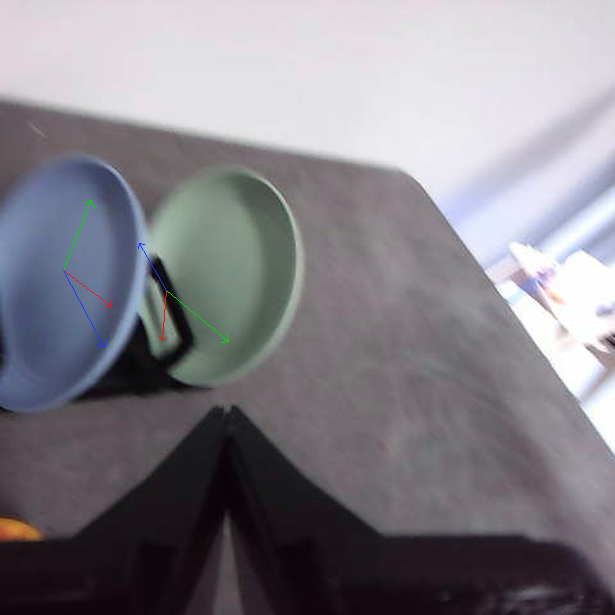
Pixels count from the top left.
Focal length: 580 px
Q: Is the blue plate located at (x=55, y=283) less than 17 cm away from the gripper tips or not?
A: nope
